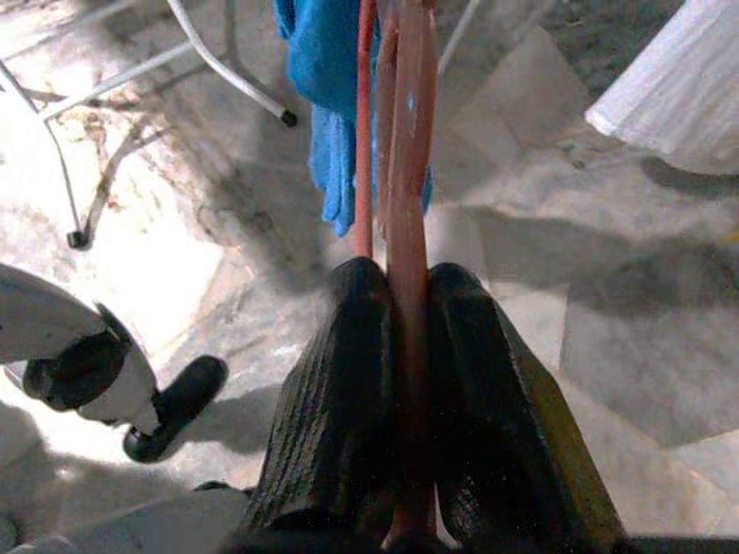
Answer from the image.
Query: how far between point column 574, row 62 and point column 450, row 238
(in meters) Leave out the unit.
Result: 0.522
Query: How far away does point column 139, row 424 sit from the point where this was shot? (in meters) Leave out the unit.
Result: 0.632
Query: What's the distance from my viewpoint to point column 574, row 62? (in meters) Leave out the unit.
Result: 1.011
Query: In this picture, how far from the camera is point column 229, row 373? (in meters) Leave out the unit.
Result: 0.761
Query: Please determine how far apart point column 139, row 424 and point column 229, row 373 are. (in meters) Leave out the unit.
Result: 0.159
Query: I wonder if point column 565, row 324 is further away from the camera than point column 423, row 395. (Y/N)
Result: Y
